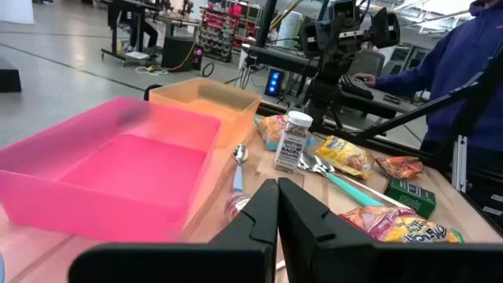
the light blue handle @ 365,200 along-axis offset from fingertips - 27.3 cm
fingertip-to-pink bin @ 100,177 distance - 32.0 cm
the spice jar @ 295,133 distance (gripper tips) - 34.6 cm
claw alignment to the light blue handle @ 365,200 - right: 17.8 cm, down: 18.1 cm
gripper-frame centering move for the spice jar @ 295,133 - right: 6.3 cm, down: 8.0 cm
